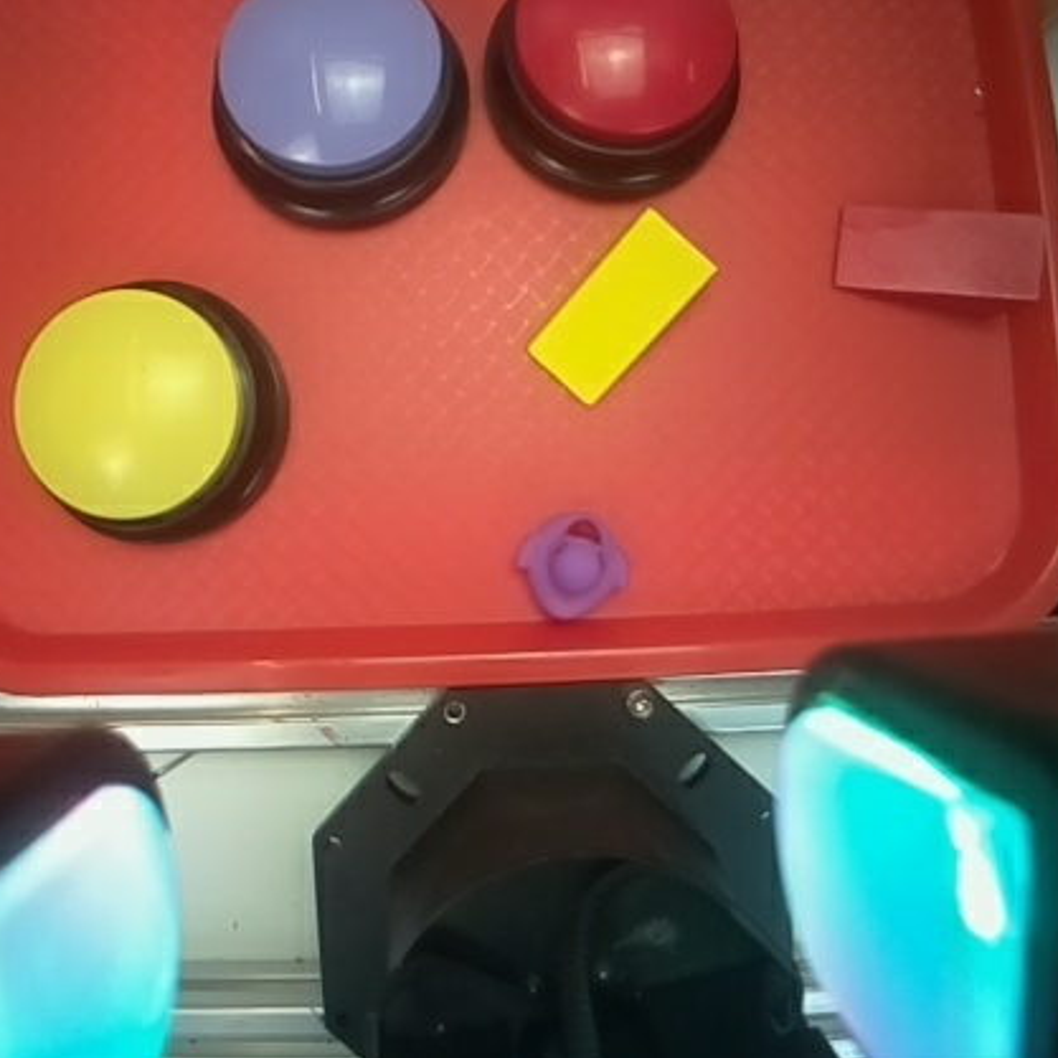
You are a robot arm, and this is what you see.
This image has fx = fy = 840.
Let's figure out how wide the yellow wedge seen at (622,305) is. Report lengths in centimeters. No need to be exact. 3 centimeters.
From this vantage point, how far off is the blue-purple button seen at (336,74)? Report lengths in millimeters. 258 millimeters.
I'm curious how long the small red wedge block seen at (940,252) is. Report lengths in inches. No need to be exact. 3 inches.
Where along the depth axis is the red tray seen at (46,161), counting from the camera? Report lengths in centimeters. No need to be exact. 29 centimeters.
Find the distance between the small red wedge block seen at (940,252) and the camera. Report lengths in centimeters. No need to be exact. 28 centimeters.
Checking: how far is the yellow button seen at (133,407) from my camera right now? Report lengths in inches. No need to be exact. 10 inches.
